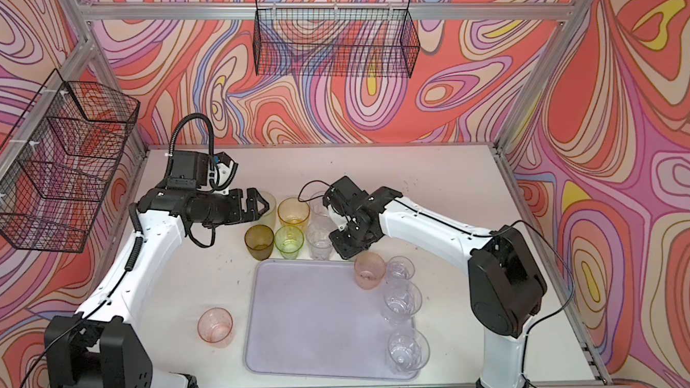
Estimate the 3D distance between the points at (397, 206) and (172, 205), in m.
0.36
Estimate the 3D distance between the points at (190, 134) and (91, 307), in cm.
86.5
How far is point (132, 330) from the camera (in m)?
0.42
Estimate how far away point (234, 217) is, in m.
0.73
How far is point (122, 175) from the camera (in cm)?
116.6
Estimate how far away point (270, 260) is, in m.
0.96
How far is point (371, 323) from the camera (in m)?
0.87
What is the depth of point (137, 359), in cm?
43.9
